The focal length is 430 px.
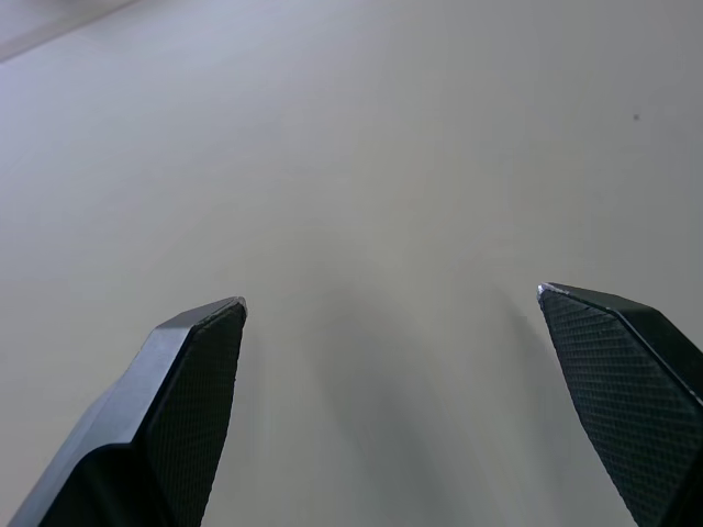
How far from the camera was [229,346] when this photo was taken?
3.54 inches

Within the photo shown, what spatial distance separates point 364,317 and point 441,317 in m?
0.024

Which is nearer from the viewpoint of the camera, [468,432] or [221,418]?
[221,418]

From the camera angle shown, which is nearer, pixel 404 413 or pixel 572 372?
pixel 572 372

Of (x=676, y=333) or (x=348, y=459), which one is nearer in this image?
(x=676, y=333)

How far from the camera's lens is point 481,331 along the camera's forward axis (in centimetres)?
13.0

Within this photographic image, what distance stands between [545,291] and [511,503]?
0.052 metres

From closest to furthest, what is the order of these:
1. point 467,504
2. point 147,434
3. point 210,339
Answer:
1. point 147,434
2. point 210,339
3. point 467,504

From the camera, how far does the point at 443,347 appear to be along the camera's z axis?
131mm

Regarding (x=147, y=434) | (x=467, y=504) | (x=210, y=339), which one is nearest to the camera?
(x=147, y=434)

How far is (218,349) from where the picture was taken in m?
0.082

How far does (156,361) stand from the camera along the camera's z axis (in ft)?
0.218

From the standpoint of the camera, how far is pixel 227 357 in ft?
0.291

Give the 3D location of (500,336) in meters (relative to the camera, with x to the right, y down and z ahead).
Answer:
(0.044, 0.022, 0.128)

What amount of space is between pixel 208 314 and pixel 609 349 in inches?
2.87

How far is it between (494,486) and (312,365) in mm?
60

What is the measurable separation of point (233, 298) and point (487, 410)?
0.074 meters

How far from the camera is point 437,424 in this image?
0.391ft

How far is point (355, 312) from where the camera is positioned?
5.58 inches

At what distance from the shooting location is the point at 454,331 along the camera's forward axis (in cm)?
13.3

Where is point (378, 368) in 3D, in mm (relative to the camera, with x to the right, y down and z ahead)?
(8, 32, 131)

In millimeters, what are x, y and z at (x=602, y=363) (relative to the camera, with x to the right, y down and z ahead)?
(45, 18, 76)
